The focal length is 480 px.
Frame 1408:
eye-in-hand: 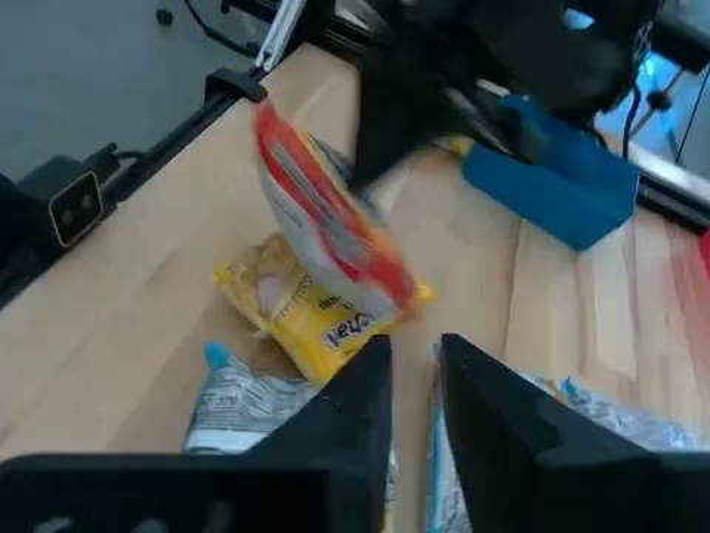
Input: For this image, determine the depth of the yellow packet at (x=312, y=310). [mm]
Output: 319
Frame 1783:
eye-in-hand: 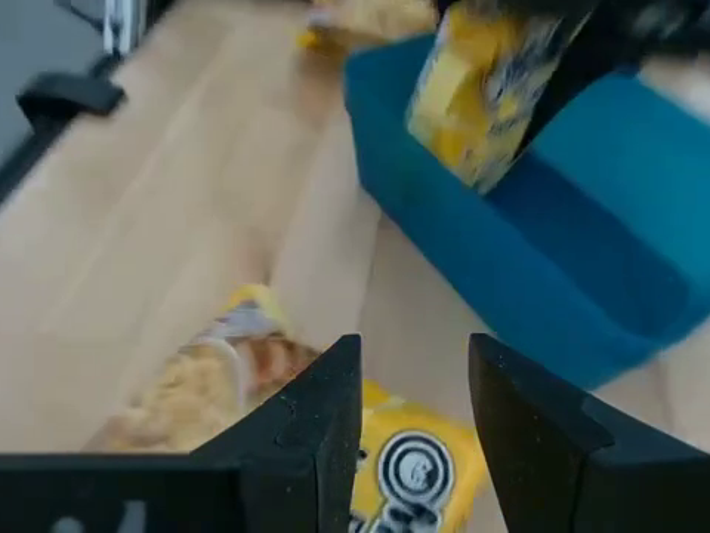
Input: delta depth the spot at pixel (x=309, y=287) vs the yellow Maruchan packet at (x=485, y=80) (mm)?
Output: 42
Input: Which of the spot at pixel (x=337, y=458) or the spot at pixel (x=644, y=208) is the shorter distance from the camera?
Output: spot at pixel (x=337, y=458)
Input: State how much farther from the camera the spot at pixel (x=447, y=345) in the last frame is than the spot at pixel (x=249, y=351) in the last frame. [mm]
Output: 43
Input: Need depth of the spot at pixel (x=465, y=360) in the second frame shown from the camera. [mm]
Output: 206
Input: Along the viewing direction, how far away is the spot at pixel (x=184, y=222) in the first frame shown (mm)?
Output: 388
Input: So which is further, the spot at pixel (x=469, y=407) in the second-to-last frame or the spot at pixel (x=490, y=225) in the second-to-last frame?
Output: spot at pixel (x=490, y=225) in the second-to-last frame
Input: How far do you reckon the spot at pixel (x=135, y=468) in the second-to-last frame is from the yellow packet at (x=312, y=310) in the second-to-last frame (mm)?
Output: 285
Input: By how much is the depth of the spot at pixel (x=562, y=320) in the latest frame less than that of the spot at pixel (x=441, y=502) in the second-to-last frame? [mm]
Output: 115
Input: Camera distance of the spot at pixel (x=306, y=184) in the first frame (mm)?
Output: 261
